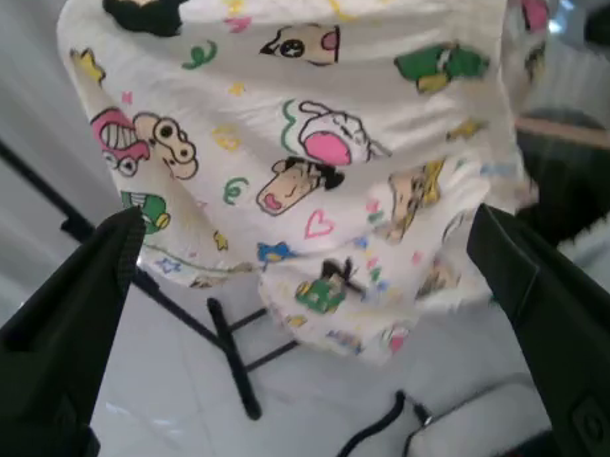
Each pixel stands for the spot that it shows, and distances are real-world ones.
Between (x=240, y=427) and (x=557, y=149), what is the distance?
1136 millimetres

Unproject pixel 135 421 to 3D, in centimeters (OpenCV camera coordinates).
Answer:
(-49.3, 56.7, 122.1)

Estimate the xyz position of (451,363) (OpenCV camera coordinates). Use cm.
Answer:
(38.0, 35.2, 114.6)

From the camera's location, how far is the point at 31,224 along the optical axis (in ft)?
4.397

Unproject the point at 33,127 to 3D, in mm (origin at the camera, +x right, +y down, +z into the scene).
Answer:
(-742, -277, 1130)

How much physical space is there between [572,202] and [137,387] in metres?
1.352

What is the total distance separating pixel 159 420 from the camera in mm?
1210

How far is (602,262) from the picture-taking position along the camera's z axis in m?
1.199

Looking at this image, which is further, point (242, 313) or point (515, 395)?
point (242, 313)

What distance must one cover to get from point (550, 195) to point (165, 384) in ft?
4.076

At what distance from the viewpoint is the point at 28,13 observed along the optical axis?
940 mm

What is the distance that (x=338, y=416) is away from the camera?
112.6 cm

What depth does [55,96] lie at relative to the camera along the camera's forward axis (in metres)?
1.102

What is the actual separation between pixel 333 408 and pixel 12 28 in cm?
121.8

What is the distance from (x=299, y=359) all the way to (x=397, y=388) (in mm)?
276

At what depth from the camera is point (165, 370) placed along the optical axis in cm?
129.3

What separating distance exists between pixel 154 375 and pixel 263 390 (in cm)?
35.4

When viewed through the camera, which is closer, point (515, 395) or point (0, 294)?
point (515, 395)

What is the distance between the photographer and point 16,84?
3.400ft

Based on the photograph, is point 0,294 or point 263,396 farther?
point 0,294

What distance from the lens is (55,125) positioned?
1.159 m
